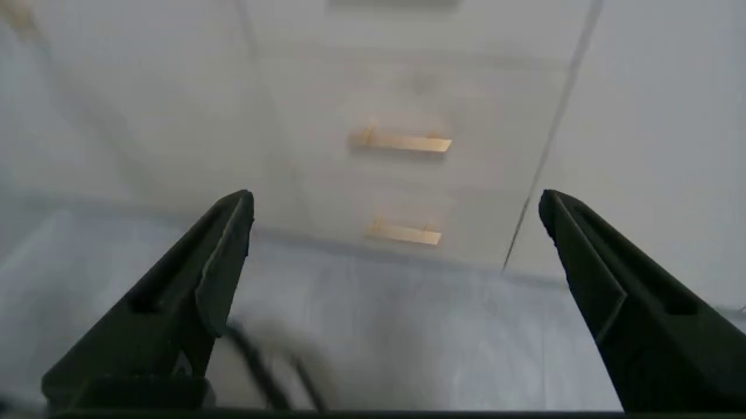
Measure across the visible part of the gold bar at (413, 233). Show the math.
Physical span ≈ 15.3 cm
Edges: (367, 227), (439, 237)
Span in pixels = sqrt((439 - 367)^2 + (237 - 227)^2) = 73 px
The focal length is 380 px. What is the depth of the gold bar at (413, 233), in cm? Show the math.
Depth = focal length * physical span / span in pixels = 380 * 15.3 / 73 = 79.6 cm
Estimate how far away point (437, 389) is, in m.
0.726
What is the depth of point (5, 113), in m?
0.809
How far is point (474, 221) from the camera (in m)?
0.701
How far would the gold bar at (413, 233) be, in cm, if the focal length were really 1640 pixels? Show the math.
Depth = focal length * physical span / span in pixels = 1640 * 15.3 / 73 = 343.7 cm
